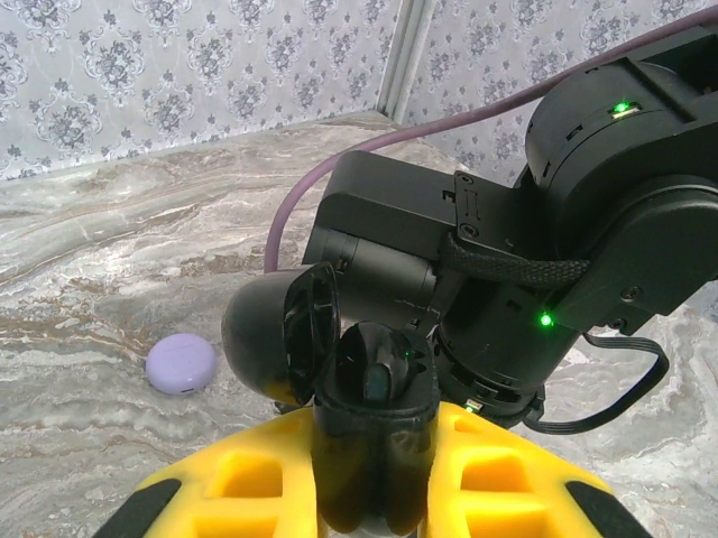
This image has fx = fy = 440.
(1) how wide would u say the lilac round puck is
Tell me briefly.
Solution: The width across the lilac round puck works out to 4.9 cm.
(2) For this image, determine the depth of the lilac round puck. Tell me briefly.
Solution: The range from the camera to the lilac round puck is 32.2 cm.
